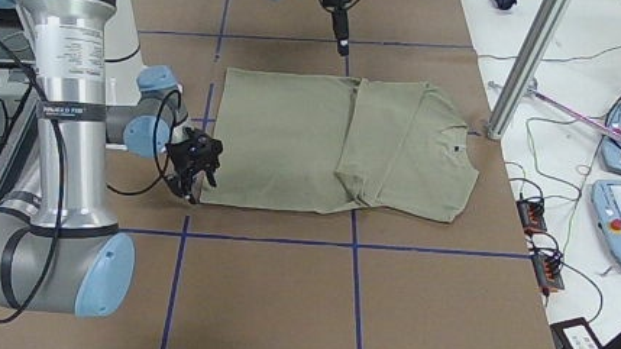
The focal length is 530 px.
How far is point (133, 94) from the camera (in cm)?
136.0
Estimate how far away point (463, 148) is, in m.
1.410
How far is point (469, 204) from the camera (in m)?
1.310
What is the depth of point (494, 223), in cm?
127.5
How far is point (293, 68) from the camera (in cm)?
162.8
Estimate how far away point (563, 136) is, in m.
1.604
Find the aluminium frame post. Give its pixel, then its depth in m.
(495, 120), 1.384 m
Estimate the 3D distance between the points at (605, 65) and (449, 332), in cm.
130.8
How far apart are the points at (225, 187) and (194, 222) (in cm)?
12.9
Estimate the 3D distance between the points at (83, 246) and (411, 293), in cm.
74.2
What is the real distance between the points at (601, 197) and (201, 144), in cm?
107.5
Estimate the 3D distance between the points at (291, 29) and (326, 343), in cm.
111.2
